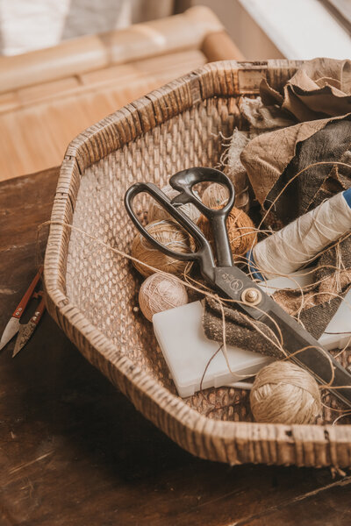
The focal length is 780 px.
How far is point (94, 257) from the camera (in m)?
0.655
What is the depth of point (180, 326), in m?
0.622
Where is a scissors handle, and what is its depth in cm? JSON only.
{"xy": [179, 218], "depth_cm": 64.7}
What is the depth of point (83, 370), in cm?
64.4
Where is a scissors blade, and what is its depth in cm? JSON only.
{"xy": [24, 336], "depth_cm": 66.1}
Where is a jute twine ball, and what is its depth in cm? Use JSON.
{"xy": [285, 394], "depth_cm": 56.1}
